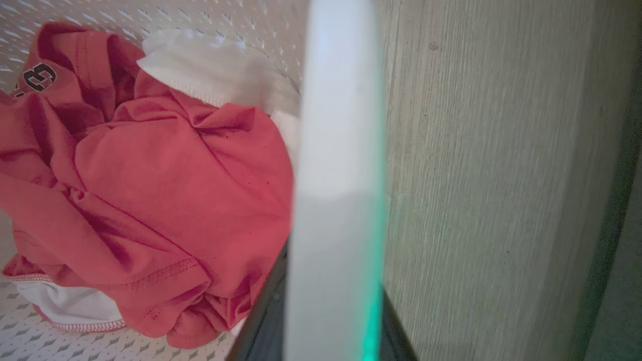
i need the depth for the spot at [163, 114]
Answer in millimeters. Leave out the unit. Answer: 162
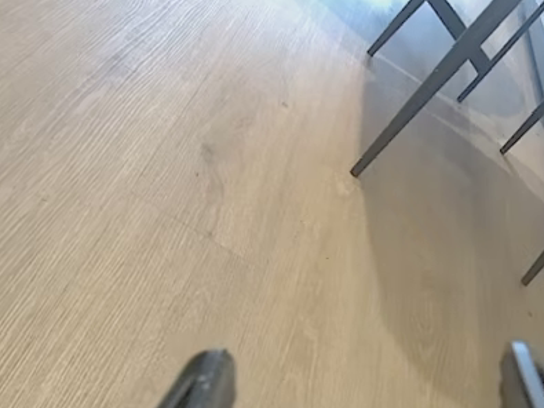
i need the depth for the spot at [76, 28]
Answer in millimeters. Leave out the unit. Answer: 1003
